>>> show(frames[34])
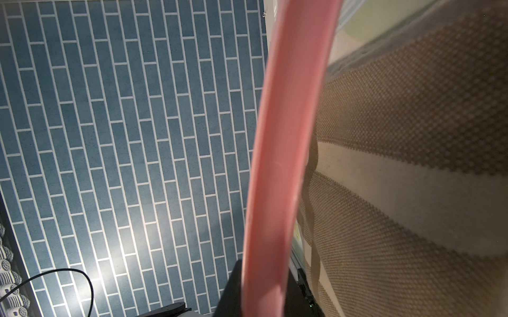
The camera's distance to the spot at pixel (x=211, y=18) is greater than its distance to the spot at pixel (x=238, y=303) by 47 cm.
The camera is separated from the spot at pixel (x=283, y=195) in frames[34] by 6 cm.
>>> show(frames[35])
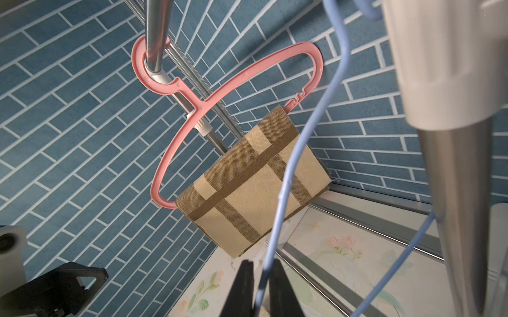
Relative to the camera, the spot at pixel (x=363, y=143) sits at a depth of 40 cm.
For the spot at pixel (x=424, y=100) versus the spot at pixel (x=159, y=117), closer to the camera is the spot at pixel (x=424, y=100).
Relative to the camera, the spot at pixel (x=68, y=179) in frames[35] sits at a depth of 50 cm.
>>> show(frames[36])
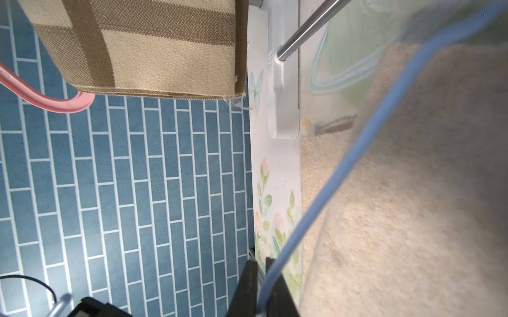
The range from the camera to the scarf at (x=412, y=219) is 12 cm.
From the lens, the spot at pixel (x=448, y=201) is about 11 cm away.
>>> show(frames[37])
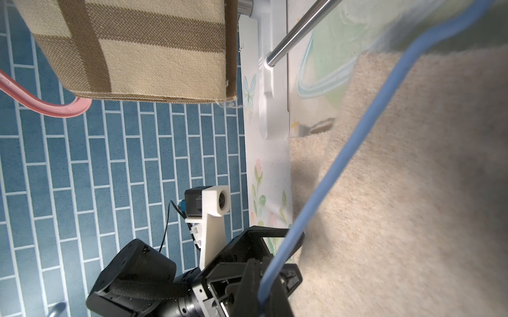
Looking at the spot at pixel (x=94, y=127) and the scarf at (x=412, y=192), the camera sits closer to the scarf at (x=412, y=192).
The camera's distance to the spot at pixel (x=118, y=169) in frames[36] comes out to 49 cm.
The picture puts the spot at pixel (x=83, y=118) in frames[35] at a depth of 51 cm.
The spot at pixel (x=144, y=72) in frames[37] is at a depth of 23 cm.
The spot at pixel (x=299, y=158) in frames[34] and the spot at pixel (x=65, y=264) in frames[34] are 86 cm apart.
